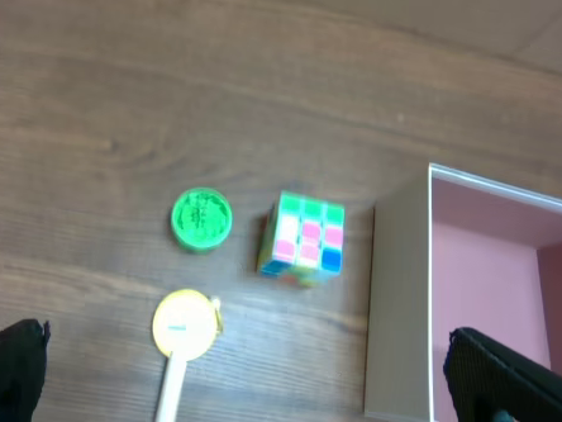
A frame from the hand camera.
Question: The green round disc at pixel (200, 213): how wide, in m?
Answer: roughly 0.051 meters

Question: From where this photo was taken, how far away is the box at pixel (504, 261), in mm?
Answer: roughly 422 millimeters

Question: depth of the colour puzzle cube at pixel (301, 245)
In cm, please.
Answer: roughly 32.2 centimeters

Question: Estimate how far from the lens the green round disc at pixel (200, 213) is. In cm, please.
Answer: roughly 35.0 centimeters

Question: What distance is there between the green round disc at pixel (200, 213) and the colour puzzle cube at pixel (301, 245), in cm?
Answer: roughly 9.0 centimeters

